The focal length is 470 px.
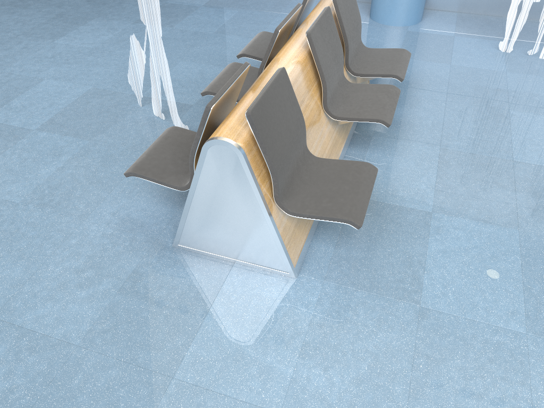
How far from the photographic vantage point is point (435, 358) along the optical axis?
213cm

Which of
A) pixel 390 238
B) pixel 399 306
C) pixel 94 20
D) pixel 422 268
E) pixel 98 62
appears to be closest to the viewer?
pixel 399 306

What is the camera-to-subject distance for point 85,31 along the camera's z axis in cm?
512

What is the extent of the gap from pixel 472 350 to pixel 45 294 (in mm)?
2099

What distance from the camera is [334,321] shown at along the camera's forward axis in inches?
89.7

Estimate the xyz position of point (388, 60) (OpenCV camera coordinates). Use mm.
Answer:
(887, -1093, 3583)

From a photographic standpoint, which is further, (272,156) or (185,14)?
(185,14)

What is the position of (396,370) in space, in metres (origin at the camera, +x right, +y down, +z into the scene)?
(0.55, 0.74, 2.08)

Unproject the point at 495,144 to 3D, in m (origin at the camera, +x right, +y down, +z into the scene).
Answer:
(1.63, -0.44, 3.43)

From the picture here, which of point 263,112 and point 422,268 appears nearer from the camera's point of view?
point 263,112

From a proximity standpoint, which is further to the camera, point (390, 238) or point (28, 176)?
point (28, 176)

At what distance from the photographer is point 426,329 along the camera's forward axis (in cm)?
224

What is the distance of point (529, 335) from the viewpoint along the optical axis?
2218 millimetres

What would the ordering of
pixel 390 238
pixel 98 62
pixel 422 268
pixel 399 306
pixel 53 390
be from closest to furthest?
1. pixel 53 390
2. pixel 399 306
3. pixel 422 268
4. pixel 390 238
5. pixel 98 62

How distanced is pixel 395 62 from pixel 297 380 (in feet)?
8.16

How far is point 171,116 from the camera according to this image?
3541 mm

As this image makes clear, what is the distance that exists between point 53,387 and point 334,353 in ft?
4.05

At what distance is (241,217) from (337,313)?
2.18 ft

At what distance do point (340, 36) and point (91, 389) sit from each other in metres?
2.77

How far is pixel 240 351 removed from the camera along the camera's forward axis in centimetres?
216

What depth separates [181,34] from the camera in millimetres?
5052

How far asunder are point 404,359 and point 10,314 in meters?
1.90

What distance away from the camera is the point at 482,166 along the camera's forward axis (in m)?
3.23
